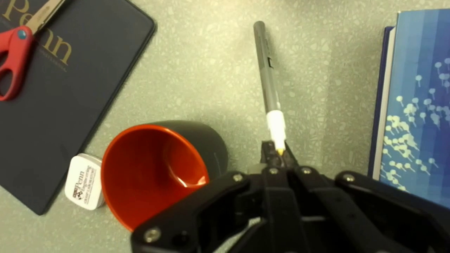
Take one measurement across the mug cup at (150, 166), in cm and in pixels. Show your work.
Real span ≈ 10.5 cm
Edges: (104, 196), (211, 128)
Span in the image = √((211 - 104)² + (196 - 128)²) = 127 px
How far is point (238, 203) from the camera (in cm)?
11.9
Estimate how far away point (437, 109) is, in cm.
17.5
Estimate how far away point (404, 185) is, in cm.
18.8
